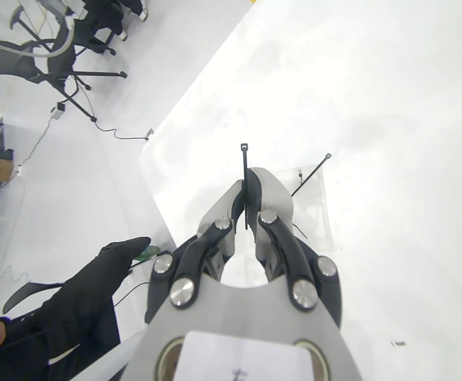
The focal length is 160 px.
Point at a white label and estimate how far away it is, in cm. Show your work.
Pixel: (209, 356)
Endpoints: (180, 356), (309, 356)
Apparent size = 309 − 180 = 129 px
True size ≈ 3.5 cm
Distance = focal length × true size / apparent size = 160 × 3.5 / 129 = 4.3 cm
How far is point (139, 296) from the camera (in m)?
1.26
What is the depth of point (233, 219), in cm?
9.7
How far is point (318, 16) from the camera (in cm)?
23.4
